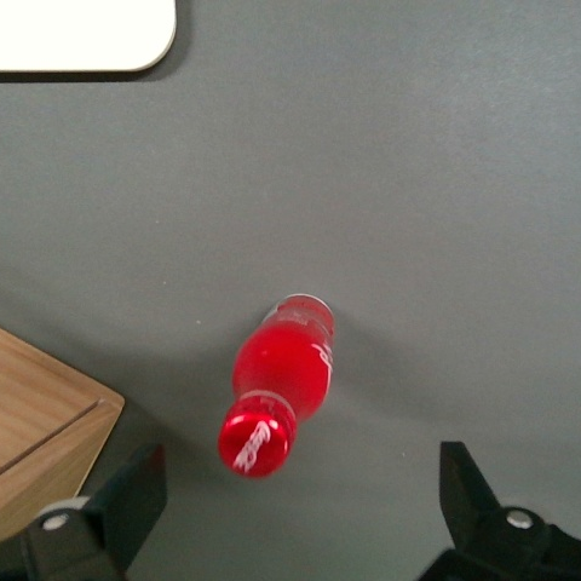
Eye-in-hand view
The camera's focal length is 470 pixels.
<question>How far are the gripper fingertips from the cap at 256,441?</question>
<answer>0.024 m.</answer>
